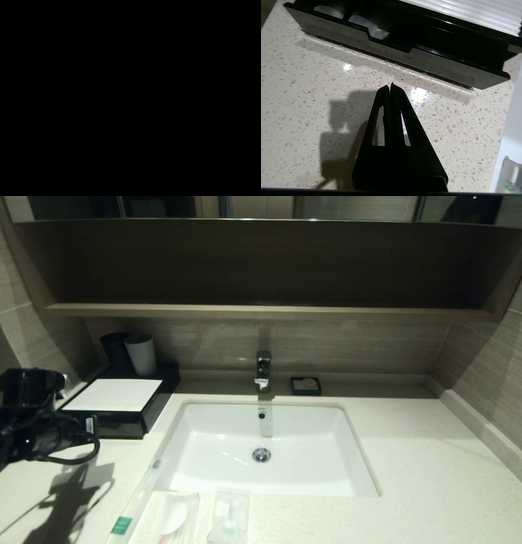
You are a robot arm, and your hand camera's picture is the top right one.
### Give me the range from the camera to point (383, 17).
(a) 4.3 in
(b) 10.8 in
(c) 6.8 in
c

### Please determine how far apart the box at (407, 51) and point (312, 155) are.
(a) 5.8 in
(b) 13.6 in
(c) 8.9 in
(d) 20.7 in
a

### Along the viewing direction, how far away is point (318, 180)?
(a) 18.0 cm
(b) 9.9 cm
a

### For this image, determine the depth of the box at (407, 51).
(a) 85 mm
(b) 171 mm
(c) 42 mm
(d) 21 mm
b

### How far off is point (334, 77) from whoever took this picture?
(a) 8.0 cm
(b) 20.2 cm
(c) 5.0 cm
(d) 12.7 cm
b

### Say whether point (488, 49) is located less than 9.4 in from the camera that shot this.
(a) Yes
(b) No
a

